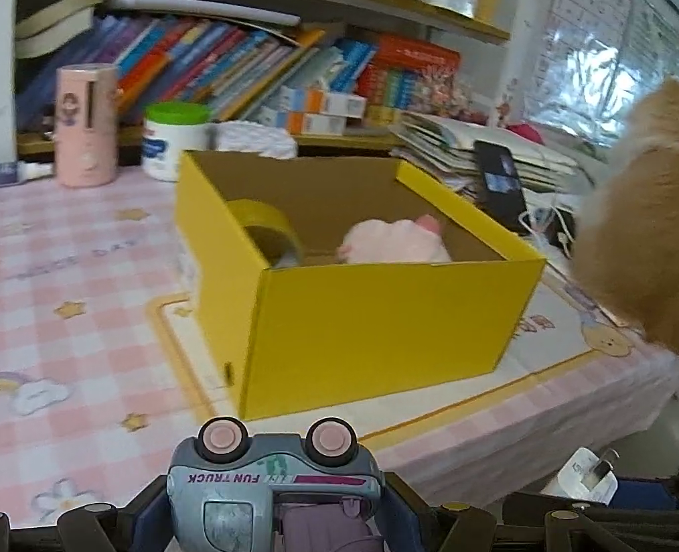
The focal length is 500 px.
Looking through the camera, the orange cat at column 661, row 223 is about 55.1 cm away.
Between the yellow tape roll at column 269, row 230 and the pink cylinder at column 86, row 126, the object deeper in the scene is the pink cylinder.
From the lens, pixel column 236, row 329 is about 30.2 cm away.
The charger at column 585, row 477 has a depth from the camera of 17.6 cm.
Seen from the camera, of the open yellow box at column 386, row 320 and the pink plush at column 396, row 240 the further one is the pink plush.
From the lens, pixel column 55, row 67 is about 62.7 cm away.
